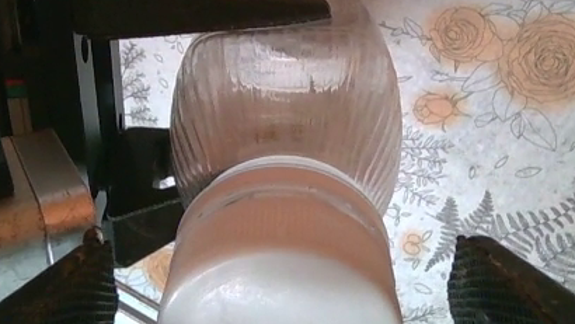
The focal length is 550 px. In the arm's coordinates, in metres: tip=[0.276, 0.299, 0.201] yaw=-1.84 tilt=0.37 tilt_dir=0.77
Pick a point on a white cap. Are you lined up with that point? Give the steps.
White cap: at (278, 312)
Where the gripper would land: (295, 246)
Error right in the picture ≈ -0.001 m
Error up in the picture ≈ -0.011 m
Picture right, in the arm's axes = (cos(yaw), sin(yaw)) = (cos(-1.84), sin(-1.84)) = (-0.266, -0.964)
Picture up, in the arm's axes = (-sin(yaw), cos(yaw)) = (0.964, -0.266)
Move = error right × picture right + error up × picture up = -0.001 × (-0.266, -0.964) + (-0.011) × (0.964, -0.266) = (-0.010, 0.004) m
Target = tip + move = (0.276, 0.299) + (-0.010, 0.004) = (0.266, 0.303) m
Length of the move = √((-0.010)² + 0.004²) = 0.011 m
Lined up (within 0.02 m)? 0.011 < 0.02, so yes
